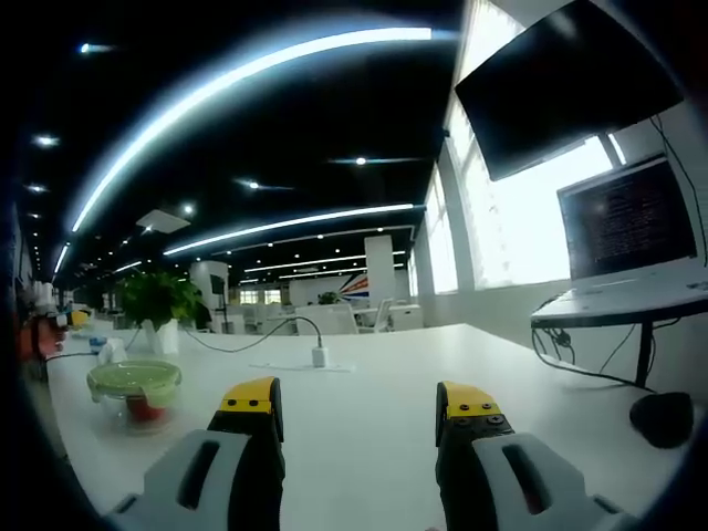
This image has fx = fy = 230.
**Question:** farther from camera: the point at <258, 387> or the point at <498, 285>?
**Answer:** the point at <498, 285>

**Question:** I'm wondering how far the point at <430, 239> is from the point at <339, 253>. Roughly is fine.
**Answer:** 2.2 m

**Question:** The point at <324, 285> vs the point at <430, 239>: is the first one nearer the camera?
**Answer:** no

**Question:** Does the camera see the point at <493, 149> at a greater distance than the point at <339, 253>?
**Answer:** no

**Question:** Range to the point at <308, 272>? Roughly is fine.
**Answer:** 5.2 m

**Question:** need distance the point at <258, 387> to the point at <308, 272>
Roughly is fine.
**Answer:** 5.3 m

